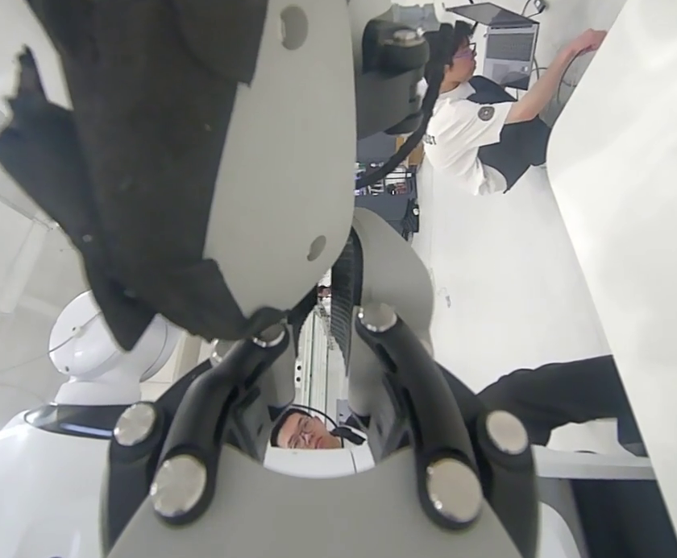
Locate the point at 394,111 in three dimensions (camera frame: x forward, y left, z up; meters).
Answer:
(0.080, -0.013, 0.040)

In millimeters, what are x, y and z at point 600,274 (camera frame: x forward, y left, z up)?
(344, -238, 8)

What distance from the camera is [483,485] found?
6.9 cm

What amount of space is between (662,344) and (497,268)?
7.375 ft

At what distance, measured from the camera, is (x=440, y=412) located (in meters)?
0.07

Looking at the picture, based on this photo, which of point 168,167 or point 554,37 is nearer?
point 168,167

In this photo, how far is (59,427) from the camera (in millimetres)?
391

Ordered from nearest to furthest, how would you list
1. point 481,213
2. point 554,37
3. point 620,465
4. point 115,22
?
point 115,22 → point 620,465 → point 554,37 → point 481,213

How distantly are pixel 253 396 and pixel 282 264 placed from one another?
0.04 metres

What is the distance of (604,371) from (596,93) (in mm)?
772

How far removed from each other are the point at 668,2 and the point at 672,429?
30.5cm

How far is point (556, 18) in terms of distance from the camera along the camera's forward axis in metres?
1.52

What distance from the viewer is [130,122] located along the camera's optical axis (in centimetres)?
3.6

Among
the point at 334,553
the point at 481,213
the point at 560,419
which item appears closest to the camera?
the point at 334,553

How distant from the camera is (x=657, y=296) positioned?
0.939ft

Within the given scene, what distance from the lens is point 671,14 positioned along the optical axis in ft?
0.79

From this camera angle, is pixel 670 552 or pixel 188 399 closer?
pixel 188 399

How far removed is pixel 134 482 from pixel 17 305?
5.00 metres

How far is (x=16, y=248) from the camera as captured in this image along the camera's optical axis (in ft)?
12.05

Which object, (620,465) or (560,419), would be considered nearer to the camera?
(620,465)

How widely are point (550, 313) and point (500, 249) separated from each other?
63.5cm

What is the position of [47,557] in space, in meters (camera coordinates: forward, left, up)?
(0.320, 0.244, -0.228)

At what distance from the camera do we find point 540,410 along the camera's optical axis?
0.97 m
